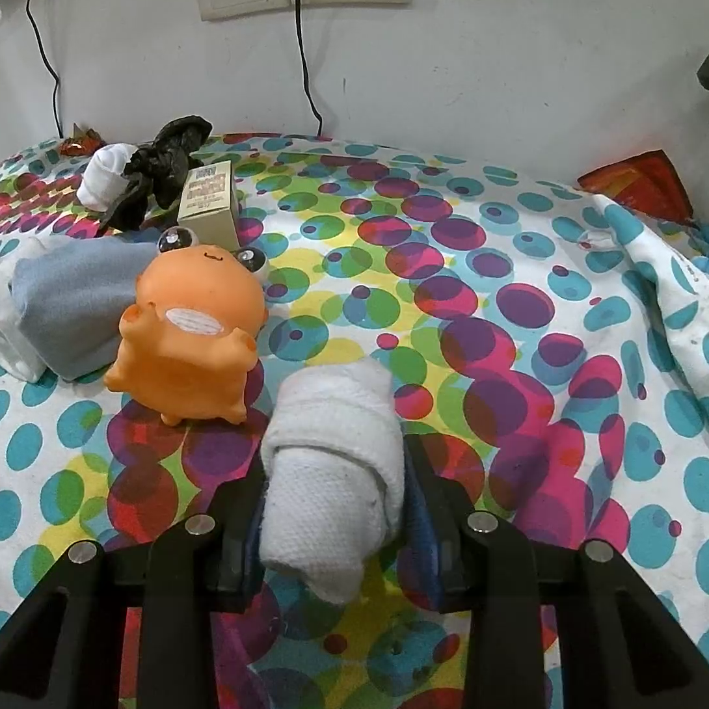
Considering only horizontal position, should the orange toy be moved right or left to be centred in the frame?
Right.
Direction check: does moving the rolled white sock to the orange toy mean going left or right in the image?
Left.
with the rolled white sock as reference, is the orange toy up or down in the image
Up.
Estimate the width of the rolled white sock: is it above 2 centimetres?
Yes.
